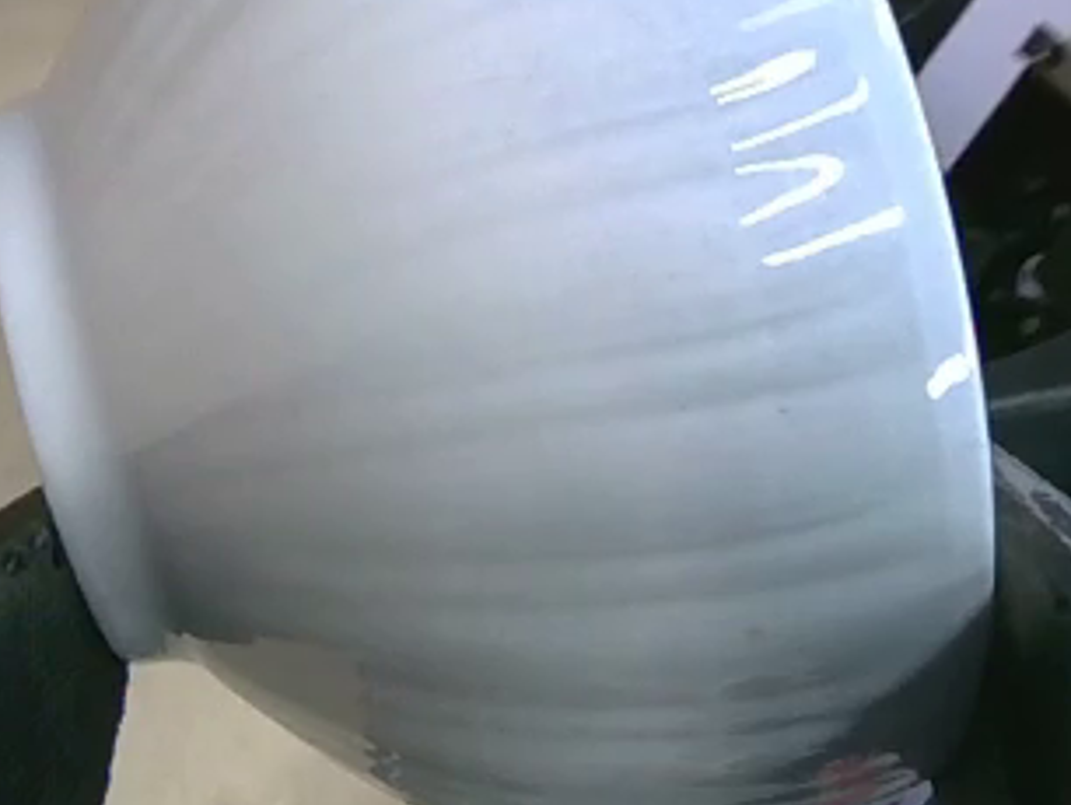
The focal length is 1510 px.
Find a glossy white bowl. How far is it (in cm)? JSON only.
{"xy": [477, 243], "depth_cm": 9.8}
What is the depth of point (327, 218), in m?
0.10
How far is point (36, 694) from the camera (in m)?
0.11
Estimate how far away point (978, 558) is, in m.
0.11
